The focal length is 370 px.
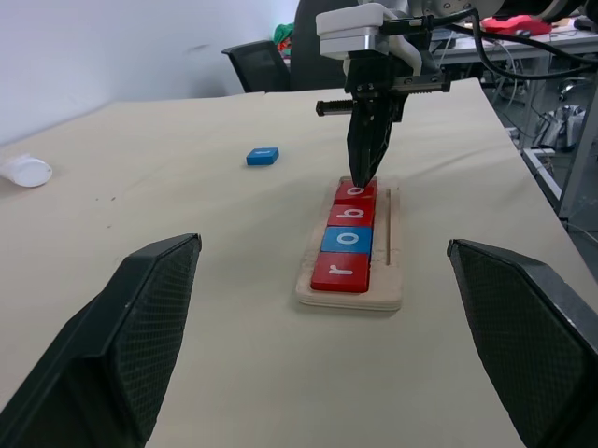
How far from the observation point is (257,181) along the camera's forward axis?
39.6 centimetres

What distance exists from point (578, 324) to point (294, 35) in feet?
3.866

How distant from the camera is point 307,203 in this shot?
0.337 m

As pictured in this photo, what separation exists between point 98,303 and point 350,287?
0.170 meters

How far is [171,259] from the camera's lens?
8.2 centimetres

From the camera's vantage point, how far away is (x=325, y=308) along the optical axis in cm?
22.0

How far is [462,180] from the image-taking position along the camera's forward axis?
33.9 centimetres

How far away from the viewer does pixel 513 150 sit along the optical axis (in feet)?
1.277

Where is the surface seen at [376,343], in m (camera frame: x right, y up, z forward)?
(0.042, -0.061, 0.192)

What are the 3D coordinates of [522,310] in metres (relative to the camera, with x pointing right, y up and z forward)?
(0.044, -0.016, 0.070)

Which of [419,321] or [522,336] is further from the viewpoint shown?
[419,321]

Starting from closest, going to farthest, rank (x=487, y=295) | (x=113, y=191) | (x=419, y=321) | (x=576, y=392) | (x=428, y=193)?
(x=576, y=392) < (x=487, y=295) < (x=419, y=321) < (x=428, y=193) < (x=113, y=191)

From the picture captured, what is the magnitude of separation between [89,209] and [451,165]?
37.9 centimetres

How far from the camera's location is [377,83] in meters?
0.271

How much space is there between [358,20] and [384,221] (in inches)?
5.62

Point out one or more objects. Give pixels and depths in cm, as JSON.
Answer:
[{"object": "wooden tray", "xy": [387, 282], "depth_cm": 22.4}, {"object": "blue block", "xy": [263, 155], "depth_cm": 42.8}]

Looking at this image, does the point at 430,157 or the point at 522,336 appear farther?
the point at 430,157

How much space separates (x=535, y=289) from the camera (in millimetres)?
68
